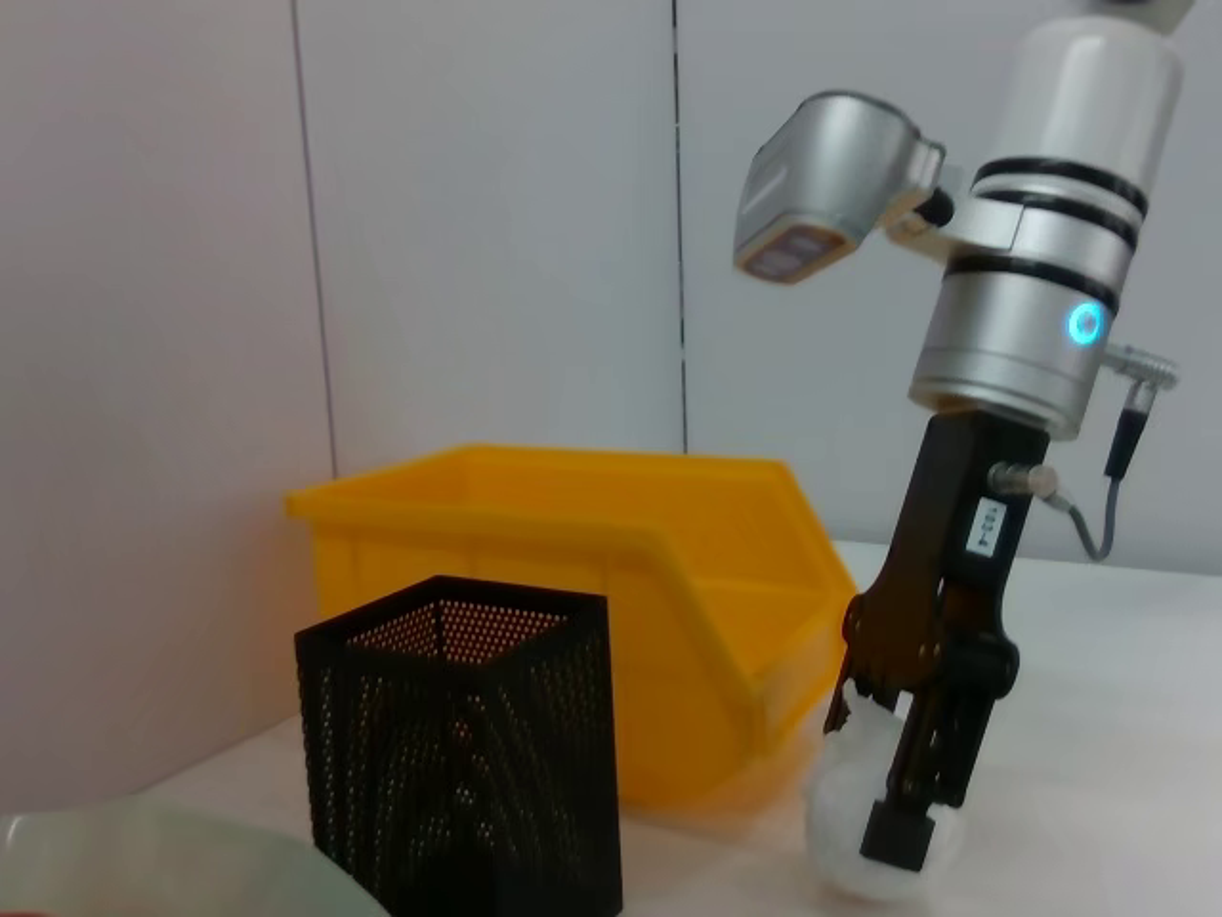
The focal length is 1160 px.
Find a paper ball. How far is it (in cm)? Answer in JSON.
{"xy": [846, 831], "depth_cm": 37.1}
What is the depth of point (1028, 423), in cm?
35.0
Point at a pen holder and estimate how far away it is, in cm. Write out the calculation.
Position in the image: (457, 765)
Edge pixels: (307, 756), (614, 743)
Size in pixels = sqrt((614 - 307)^2 + (756 - 743)^2) = 307 px
Physical size: about 9.5 cm
Distance from the camera = focal length * physical size / size in pixels = 1160 * 9.5 / 307 = 35.9 cm
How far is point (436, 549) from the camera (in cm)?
48.0
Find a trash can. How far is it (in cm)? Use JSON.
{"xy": [575, 572], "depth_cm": 44.9}
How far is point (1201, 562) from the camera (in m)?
0.782
